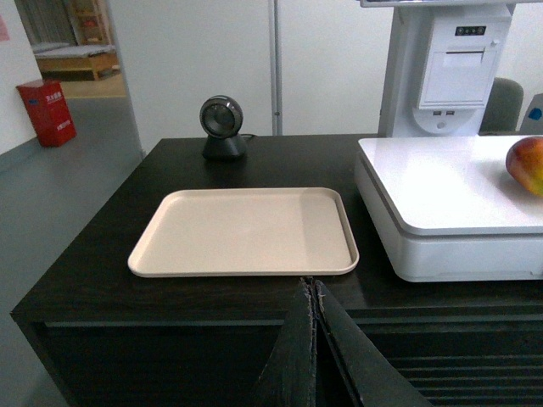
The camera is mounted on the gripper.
Prompt: what depth is the mango at [528, 165] at
Response: 0.401m.

Prompt: what depth is pixel [464, 356] at
Response: 0.413m.

Prompt: what depth is pixel [428, 85] at
Response: 0.587m.

